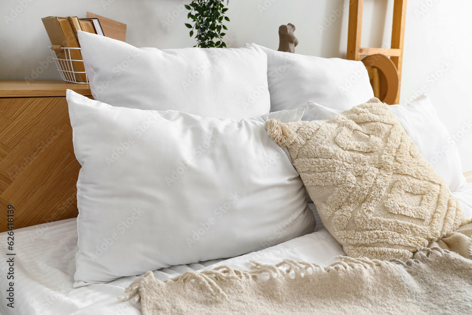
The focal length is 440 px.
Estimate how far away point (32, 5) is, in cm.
136.5
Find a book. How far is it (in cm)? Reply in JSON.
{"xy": [65, 40], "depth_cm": 127.7}
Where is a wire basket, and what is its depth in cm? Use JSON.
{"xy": [70, 63], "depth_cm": 131.4}
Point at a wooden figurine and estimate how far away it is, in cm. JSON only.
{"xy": [287, 38], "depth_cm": 174.1}
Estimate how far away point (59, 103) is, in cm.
118.2
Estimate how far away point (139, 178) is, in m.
0.97
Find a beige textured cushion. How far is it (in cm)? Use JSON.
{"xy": [370, 182], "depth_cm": 109.5}
